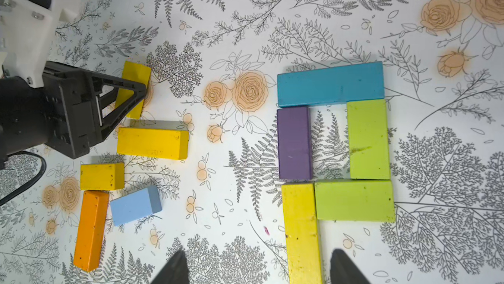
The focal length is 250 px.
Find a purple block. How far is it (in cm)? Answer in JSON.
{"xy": [294, 143], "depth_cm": 22.7}
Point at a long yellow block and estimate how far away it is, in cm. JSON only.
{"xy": [302, 240], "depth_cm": 21.9}
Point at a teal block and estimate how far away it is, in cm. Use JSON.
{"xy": [329, 84], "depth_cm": 21.9}
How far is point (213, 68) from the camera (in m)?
0.279
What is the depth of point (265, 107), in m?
0.254
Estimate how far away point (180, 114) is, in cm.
29.0
